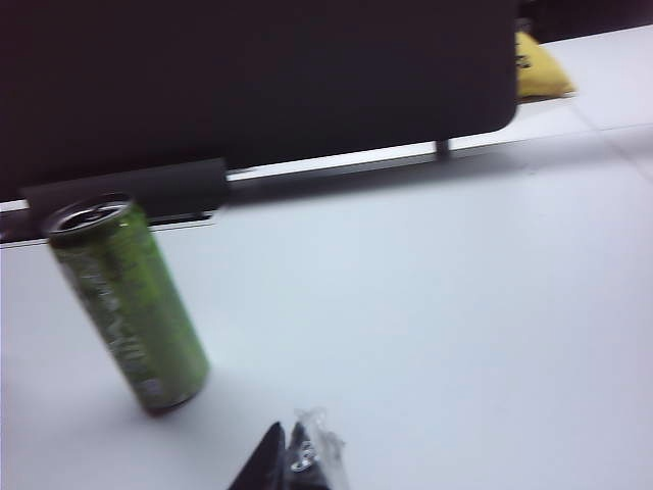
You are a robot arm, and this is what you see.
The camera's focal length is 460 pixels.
the point at <494, 27> camera distance = 55.2 centimeters
the metal can at pixel <128, 300> camera distance = 29.0 centimeters
viewer distance to the point at <91, 29> = 63.0 centimeters
the point at <442, 156> distance from viewpoint = 66.0 centimeters
3D dist the metal can at pixel <128, 300> to the point at <251, 275> = 18.5 centimeters
